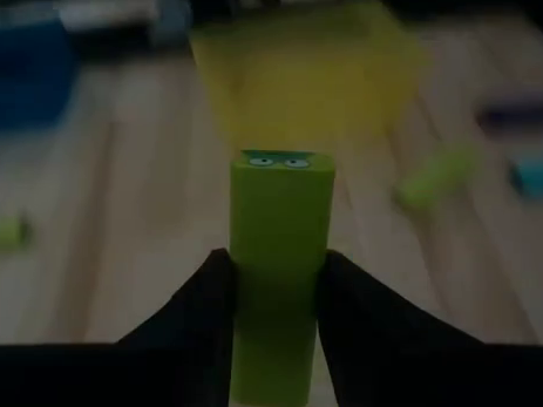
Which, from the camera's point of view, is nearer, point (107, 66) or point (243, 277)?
point (243, 277)

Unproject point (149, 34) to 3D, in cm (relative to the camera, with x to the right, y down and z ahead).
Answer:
(-15.4, -21.3, 46.7)

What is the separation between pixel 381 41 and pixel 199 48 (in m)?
0.175

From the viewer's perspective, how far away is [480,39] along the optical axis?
17.44 inches

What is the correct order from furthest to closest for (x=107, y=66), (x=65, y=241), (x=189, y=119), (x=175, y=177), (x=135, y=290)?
(x=107, y=66)
(x=189, y=119)
(x=175, y=177)
(x=65, y=241)
(x=135, y=290)

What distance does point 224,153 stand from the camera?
0.358 meters

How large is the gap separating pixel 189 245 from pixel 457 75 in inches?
12.74

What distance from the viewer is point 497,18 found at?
0.466 metres

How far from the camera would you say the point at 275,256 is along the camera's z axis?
0.092 m

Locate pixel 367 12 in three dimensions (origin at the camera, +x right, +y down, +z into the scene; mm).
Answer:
(94, -187, 378)

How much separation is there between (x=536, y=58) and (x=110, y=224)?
0.457 m

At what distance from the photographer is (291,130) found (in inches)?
13.35

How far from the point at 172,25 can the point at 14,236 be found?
1.022 feet

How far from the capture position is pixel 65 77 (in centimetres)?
41.9

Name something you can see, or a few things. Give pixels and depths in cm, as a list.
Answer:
- printed eyes (283, 164): 8.7 cm

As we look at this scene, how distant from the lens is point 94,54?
0.467 meters

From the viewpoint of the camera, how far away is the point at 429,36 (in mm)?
453
